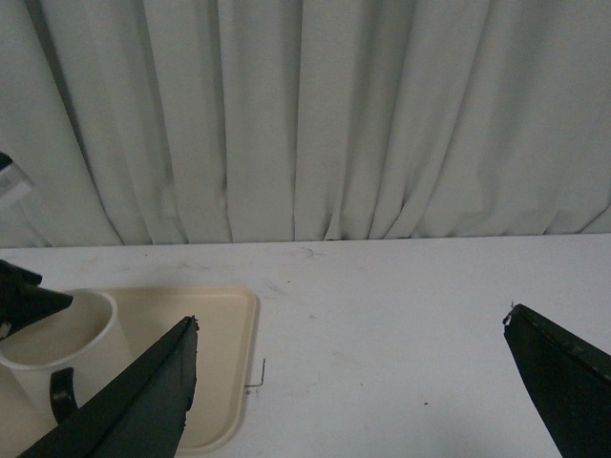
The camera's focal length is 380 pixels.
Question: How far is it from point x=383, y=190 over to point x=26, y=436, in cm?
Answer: 49.7 cm

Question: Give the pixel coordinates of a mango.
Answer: Not in frame

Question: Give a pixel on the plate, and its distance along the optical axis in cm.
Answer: x=224, y=368, 41.0 cm

